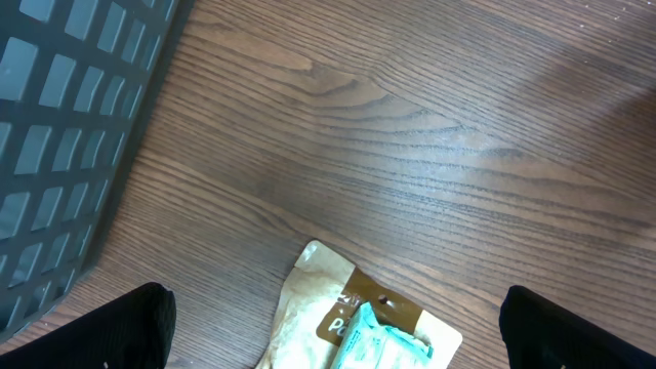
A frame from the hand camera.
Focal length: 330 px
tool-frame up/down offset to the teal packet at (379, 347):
0.146m down
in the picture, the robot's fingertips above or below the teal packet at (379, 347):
Above
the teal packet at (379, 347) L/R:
Right
